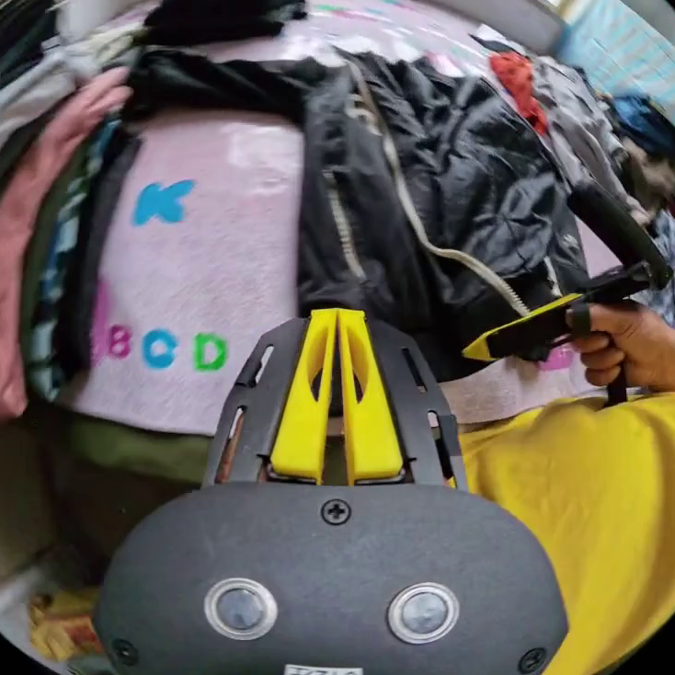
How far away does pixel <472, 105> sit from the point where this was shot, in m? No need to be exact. 0.32
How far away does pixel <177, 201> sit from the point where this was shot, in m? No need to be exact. 0.28
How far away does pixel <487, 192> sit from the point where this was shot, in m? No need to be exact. 0.31
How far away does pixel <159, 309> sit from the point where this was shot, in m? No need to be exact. 0.26
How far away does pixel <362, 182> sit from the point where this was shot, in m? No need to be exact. 0.29
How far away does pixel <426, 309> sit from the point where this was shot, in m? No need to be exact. 0.28
